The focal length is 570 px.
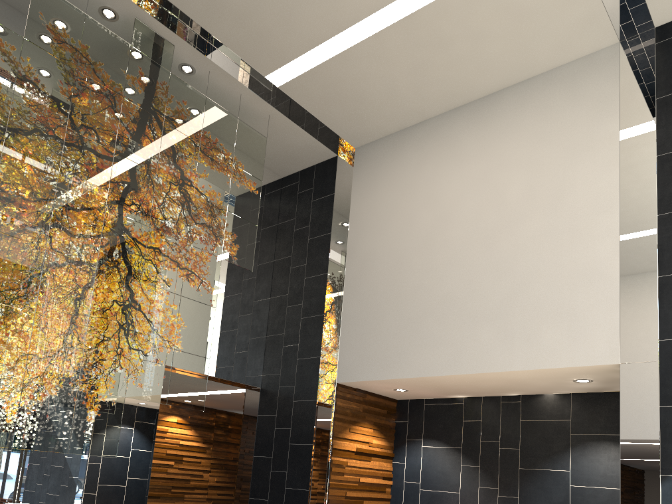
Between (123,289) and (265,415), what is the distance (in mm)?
2884

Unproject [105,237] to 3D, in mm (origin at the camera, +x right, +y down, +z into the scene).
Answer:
(-2125, -123, 5451)

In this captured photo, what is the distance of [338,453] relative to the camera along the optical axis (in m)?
6.58

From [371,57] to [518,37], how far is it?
145cm

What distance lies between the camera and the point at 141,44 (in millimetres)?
6286

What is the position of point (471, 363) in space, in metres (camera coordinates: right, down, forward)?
(1.39, 1.12, 5.76)

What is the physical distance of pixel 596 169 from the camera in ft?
18.7

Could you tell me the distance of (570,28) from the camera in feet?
19.6

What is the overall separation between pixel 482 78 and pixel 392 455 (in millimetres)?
4602

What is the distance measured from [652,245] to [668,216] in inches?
10.5

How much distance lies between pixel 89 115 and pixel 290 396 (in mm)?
3816

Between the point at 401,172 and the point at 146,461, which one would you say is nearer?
the point at 146,461

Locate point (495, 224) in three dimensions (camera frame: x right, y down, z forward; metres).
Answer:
(1.66, -0.27, 6.21)

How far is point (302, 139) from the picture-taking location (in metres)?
7.96

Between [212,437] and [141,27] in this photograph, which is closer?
[141,27]

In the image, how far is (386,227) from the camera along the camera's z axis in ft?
23.6

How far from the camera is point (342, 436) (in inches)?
264

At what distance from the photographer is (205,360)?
19.6 ft

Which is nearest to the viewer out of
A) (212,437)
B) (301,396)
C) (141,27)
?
(141,27)

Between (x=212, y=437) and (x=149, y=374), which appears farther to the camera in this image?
(x=212, y=437)

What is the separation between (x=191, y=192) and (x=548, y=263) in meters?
3.70

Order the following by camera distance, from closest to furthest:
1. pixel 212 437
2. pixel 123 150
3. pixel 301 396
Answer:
1. pixel 123 150
2. pixel 301 396
3. pixel 212 437

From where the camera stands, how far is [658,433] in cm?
444
